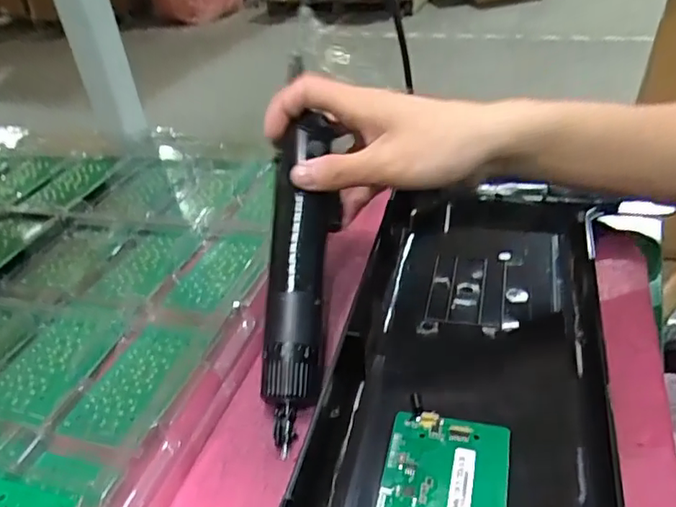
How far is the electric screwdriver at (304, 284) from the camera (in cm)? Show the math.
Edge pixels: (311, 112), (287, 454)
Real span parallel to the image plane ≈ 21.2 cm
Apparent span = √((311 − 287)² + (454 − 112)²) = 343 px
Focal length ≈ 560 px
Depth = focal length × real span / apparent span = 560 × 21.2 / 343 = 34.6 cm
